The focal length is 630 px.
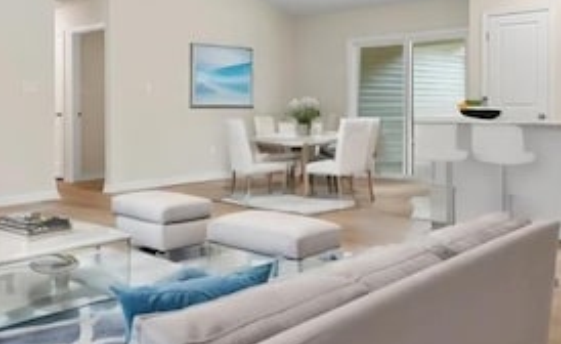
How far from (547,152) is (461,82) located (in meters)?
3.46

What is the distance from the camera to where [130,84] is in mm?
7253

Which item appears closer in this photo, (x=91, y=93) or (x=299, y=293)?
(x=299, y=293)

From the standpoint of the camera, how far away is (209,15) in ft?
26.8

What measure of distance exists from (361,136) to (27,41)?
11.7 feet

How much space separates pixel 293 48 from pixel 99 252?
21.2ft

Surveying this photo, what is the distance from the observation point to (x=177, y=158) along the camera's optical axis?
26.1 feet

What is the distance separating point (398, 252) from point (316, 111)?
659 cm

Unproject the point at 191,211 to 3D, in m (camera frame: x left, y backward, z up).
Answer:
(0.62, -4.27, -0.27)

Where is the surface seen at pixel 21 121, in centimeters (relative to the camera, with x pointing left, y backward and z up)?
(266, -615, 52)

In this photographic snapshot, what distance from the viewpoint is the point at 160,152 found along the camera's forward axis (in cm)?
771

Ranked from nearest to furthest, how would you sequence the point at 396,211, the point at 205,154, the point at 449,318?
the point at 449,318
the point at 396,211
the point at 205,154

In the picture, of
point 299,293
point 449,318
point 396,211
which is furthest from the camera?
point 396,211

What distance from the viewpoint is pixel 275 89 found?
9.46 metres

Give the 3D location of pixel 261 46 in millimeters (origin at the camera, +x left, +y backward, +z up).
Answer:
(313, -9070, 1826)

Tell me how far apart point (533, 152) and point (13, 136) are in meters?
4.75

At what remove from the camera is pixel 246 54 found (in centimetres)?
879

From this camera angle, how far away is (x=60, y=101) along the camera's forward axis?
27.8 ft

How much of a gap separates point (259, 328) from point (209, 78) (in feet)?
24.4

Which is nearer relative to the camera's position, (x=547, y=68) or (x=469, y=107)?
(x=469, y=107)

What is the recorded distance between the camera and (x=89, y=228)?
3481mm

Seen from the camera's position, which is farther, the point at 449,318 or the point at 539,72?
the point at 539,72

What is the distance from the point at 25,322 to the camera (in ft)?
9.53
